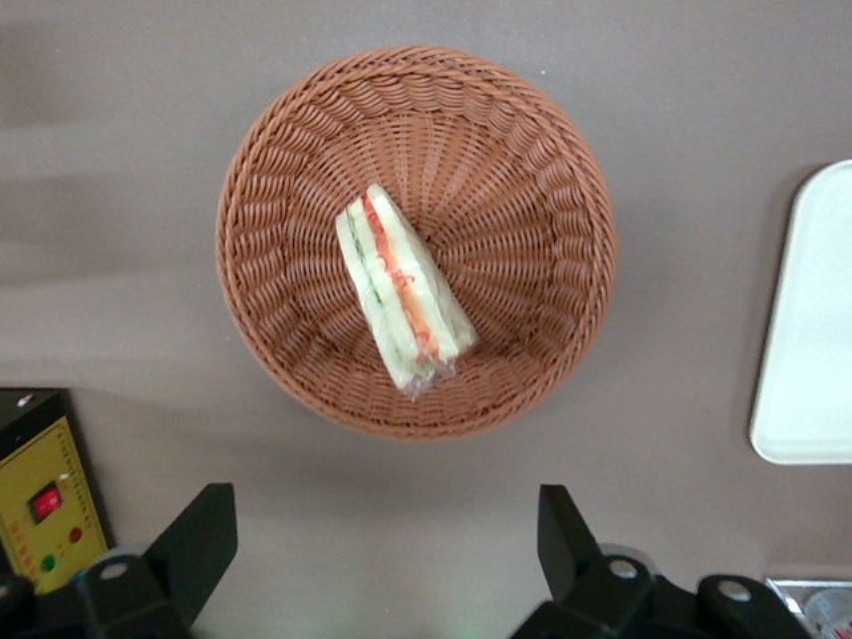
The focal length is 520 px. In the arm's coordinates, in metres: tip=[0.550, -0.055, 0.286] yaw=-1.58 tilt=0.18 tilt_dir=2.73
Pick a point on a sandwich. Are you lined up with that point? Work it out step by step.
Sandwich: at (400, 292)
Going straight down, the gripper lands at: (428, 316)
Offset right in the picture ≈ -0.020 m
Offset up in the picture ≈ 0.011 m
Picture right, in the arm's axes = (cos(yaw), sin(yaw)) = (cos(-1.58), sin(-1.58)) = (-0.009, -1.000)
Picture up, in the arm's axes = (-sin(yaw), cos(yaw)) = (1.000, -0.009)
Move = offset right * picture right + offset up * picture up = -0.020 * (-0.009, -1.000) + 0.011 * (1.000, -0.009) = (0.011, 0.020) m
New position = tip + move = (0.550, -0.055) + (0.011, 0.020) = (0.561, -0.035) m
Distance to move = sqrt(0.011^2 + 0.020^2) = 0.023 m
Lined up (within 0.02 m)? 0.023 >= 0.02, so no
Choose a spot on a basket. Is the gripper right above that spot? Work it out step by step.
Basket: at (273, 160)
Going straight down, the gripper lands at: (428, 316)
Offset right in the picture ≈ -0.115 m
Offset up in the picture ≈ 0.095 m
Picture right, in the arm's axes = (cos(yaw), sin(yaw)) = (cos(-1.58), sin(-1.58)) = (-0.009, -1.000)
Picture up, in the arm's axes = (-sin(yaw), cos(yaw)) = (1.000, -0.009)
Move = offset right * picture right + offset up * picture up = -0.115 * (-0.009, -1.000) + 0.095 * (1.000, -0.009) = (0.096, 0.114) m
New position = tip + move = (0.550, -0.055) + (0.096, 0.114) = (0.646, 0.059) m
Distance to move = sqrt(0.096^2 + 0.114^2) = 0.149 m
Lined up (within 0.02 m)? 0.149 >= 0.02, so no
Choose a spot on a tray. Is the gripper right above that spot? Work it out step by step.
Tray: at (812, 333)
Going straight down, the gripper lands at: (428, 316)
Offset right in the picture ≈ 0.315 m
Offset up in the picture ≈ -0.048 m
Picture right, in the arm's axes = (cos(yaw), sin(yaw)) = (cos(-1.58), sin(-1.58)) = (-0.009, -1.000)
Picture up, in the arm's axes = (-sin(yaw), cos(yaw)) = (1.000, -0.009)
Move = offset right * picture right + offset up * picture up = 0.315 * (-0.009, -1.000) + (-0.048) * (1.000, -0.009) = (-0.051, -0.315) m
New position = tip + move = (0.550, -0.055) + (-0.051, -0.315) = (0.499, -0.370) m
Distance to move = sqrt((-0.051)^2 + (-0.315)^2) = 0.319 m
Lined up (within 0.02 m)? 0.319 >= 0.02, so no
